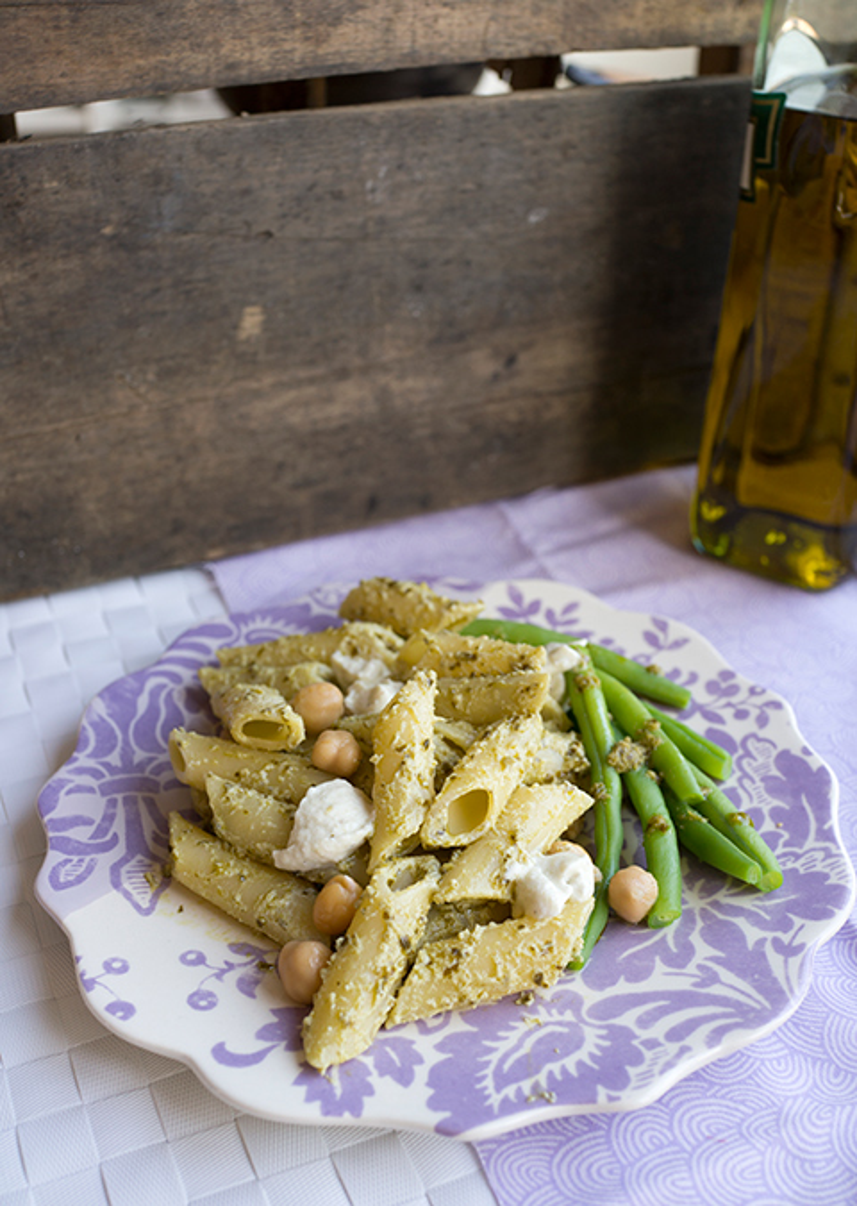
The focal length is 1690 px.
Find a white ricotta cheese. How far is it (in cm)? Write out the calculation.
Location: (327, 826)
Endpoints: (284, 869), (361, 792)
Size in pixels = √((361 − 284)² + (869 − 792)²) = 109 px
True size ≈ 2.5 cm
Depth = focal length × true size ÷ size in pixels = 1690 × 2.5 ÷ 109 = 38.8 cm
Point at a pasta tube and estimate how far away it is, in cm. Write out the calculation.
Location: (370, 962)
Endpoints: (318, 1067), (420, 856)
Size in pixels = √((420 − 318)² + (1067 − 856)²) = 234 px
True size ≈ 5.1 cm
Depth = focal length × true size ÷ size in pixels = 1690 × 5.1 ÷ 234 = 36.8 cm
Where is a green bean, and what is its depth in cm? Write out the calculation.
Location: (602, 801)
Endpoints: (584, 965), (591, 676)
Size in pixels = √((591 − 584)² + (965 − 676)²) = 289 px
True size ≈ 7.3 cm
Depth = focal length × true size ÷ size in pixels = 1690 × 7.3 ÷ 289 = 42.7 cm
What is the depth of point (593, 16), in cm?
51.7
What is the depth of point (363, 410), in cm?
55.3
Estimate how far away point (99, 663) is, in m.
0.51
